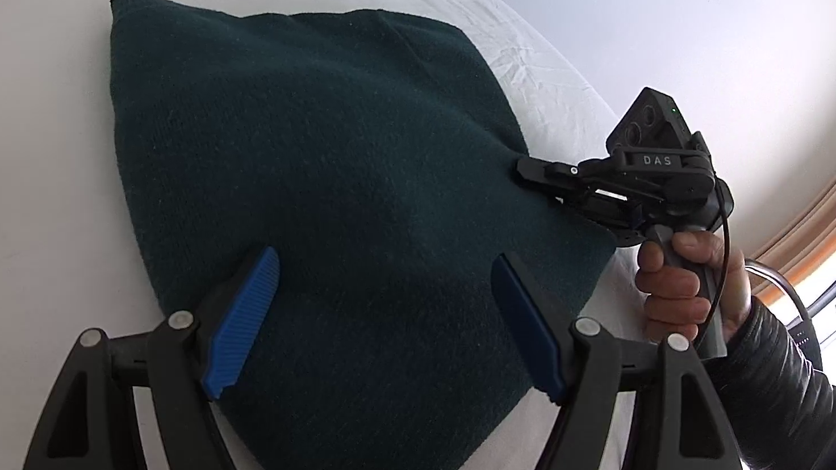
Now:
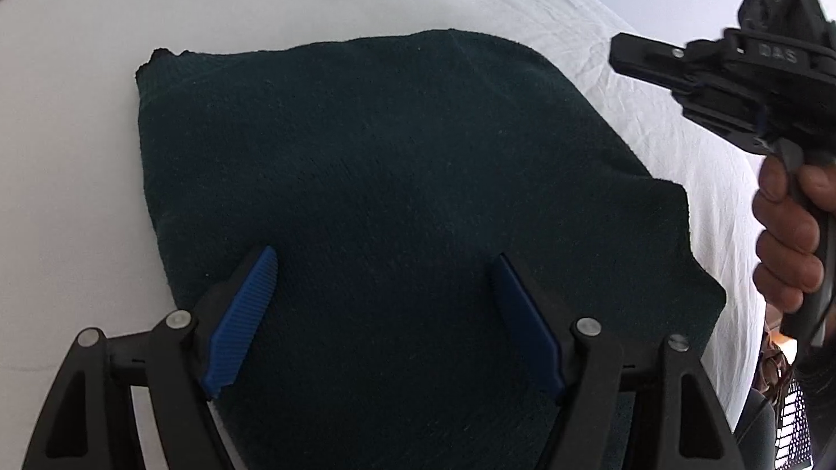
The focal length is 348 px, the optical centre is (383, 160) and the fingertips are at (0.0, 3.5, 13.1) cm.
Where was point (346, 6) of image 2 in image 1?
out of view
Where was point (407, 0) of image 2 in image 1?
out of view
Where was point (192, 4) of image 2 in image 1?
out of view
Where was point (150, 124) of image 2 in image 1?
[124, 34]
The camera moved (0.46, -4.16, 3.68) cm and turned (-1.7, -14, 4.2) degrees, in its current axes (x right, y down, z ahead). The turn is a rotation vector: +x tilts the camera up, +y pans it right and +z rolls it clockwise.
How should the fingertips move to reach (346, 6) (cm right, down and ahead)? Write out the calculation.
Match in image 1: out of view, so can't triangulate
Depth by eye ≈ 27.5 cm
Right of the camera ≈ -3.2 cm
Down from the camera ≈ -13.2 cm
Offset = (right, down, depth) − fingertips = (-3.2, -13.2, 27.5) − (0.0, 3.5, 13.1) = (-3.2, -16.7, 14.4) cm
Between the fingers? no
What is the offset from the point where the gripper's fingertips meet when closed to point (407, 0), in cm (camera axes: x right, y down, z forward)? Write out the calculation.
Match in image 1: out of view, so can't triangulate
Depth by eye ≈ 30.2 cm
Right of the camera ≈ 2.3 cm
Down from the camera ≈ -15.1 cm
Offset = (right, down, depth) − fingertips = (2.3, -15.1, 30.2) − (0.0, 3.5, 13.1) = (2.3, -18.6, 17.1) cm
Between the fingers? no
